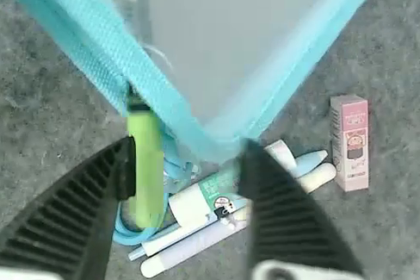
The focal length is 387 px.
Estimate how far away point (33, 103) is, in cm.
23.8
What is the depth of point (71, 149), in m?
0.246
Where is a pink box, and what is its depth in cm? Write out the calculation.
Location: (349, 142)
Opposite edges: (349, 95), (352, 190)
Size in the image = √((352 − 349)² + (190 − 95)²) = 95 px
Real size ≈ 6.2 cm
Depth = focal length × real size / size in the image = 387 × 6.2 / 95 = 25.3 cm
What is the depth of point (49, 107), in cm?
23.9
